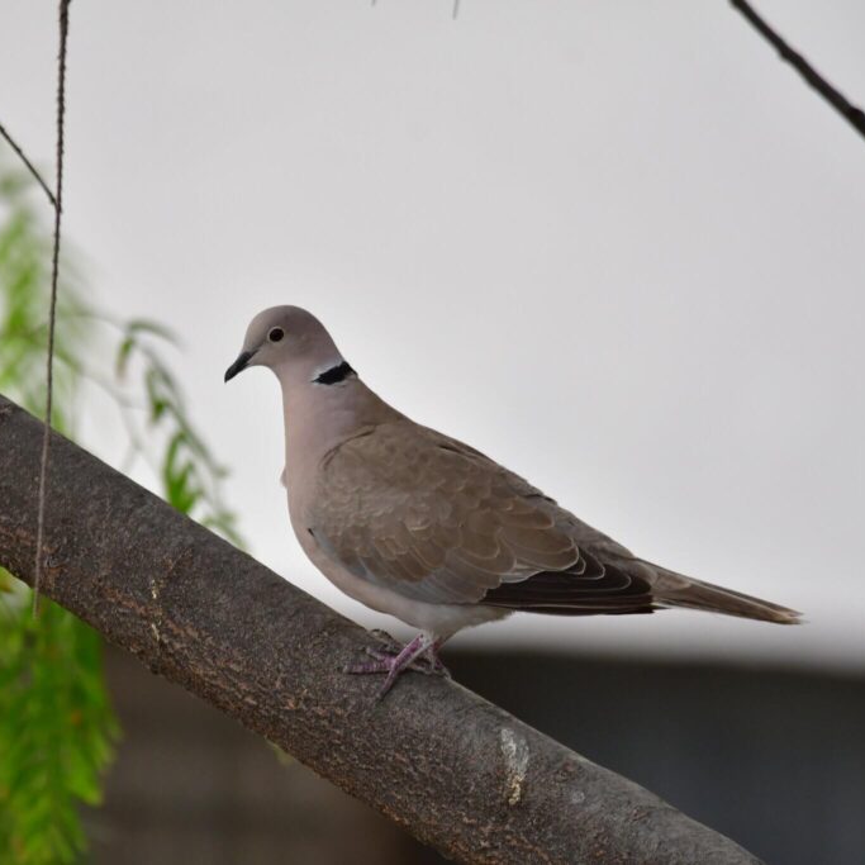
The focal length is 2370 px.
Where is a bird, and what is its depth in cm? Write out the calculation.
Position in the image: (440, 517)
Endpoints: (226, 380), (798, 622)
Span in pixels = √((798 - 226)² + (622 - 380)²) = 621 px
Actual span ≈ 30.0 cm
Distance = focal length · actual span / span in pixels = 2370 · 30.0 / 621 = 114.5 cm
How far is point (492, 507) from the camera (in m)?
1.15
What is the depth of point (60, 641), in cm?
126.9
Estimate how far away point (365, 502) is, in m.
1.14
